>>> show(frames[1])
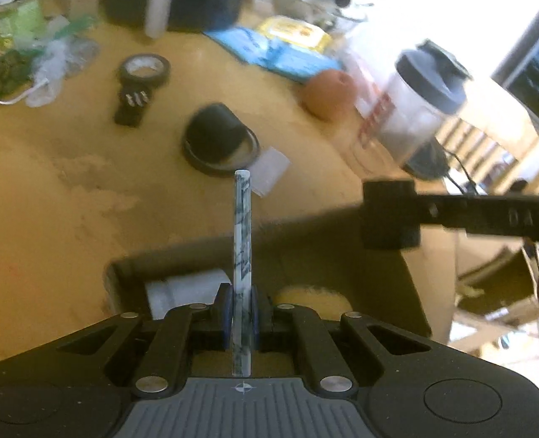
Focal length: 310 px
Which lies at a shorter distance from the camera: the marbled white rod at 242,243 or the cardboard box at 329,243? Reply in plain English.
Looks like the marbled white rod.
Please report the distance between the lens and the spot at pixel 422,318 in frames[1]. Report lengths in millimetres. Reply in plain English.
The spot at pixel 422,318 in frames[1] sits about 233mm away.
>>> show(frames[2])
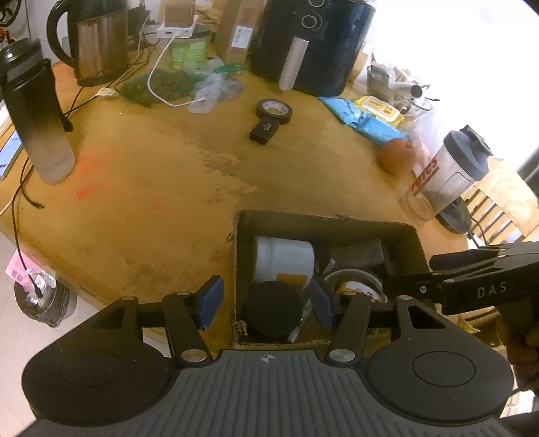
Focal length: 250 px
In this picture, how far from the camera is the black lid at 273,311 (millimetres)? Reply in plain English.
It's about 227mm away.
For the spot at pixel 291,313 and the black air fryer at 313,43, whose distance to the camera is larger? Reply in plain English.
Farther: the black air fryer at 313,43
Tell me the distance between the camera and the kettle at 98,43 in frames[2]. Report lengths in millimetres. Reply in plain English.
About 364mm from the camera.
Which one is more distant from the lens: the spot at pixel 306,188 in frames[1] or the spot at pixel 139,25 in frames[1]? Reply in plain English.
I think the spot at pixel 139,25 in frames[1].
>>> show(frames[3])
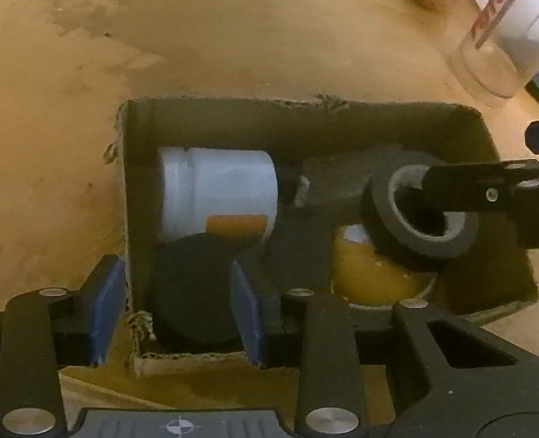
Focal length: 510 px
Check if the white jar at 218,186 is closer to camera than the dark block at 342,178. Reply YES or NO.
YES
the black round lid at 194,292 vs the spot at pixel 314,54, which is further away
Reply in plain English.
That's the spot at pixel 314,54.
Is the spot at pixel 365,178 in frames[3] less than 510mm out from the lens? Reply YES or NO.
YES
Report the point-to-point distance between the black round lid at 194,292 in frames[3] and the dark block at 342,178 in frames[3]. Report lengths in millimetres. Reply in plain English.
Close to 128mm.
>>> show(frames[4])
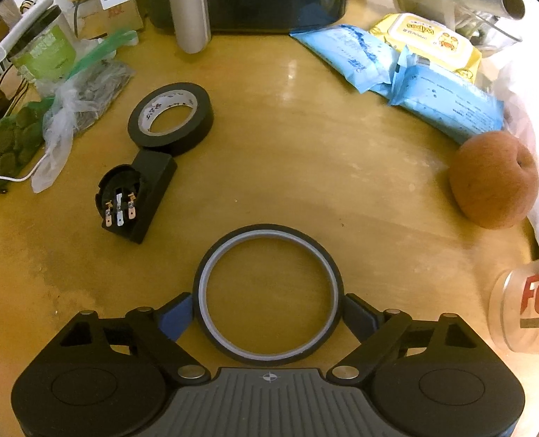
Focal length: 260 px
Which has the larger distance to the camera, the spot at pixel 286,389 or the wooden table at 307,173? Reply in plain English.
The wooden table at 307,173, by depth.
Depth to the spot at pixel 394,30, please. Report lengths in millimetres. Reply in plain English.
The spot at pixel 394,30 sits about 216mm away.
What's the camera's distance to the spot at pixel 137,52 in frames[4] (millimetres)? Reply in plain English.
257mm.
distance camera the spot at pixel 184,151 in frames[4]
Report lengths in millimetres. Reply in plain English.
Roughly 195mm from the viewpoint.
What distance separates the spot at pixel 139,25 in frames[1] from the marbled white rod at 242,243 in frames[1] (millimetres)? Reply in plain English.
The distance is about 504mm.
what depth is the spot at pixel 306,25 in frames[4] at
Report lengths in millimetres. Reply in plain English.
233mm, roughly.
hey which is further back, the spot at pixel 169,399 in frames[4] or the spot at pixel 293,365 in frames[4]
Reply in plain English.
That's the spot at pixel 293,365 in frames[4].
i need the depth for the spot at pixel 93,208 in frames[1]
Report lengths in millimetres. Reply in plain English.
About 268mm from the camera.
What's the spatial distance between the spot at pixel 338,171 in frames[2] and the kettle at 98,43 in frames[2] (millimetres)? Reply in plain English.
Just about 617mm.
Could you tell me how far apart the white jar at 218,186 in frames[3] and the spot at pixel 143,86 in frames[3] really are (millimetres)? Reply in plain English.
Around 124mm, point to point.
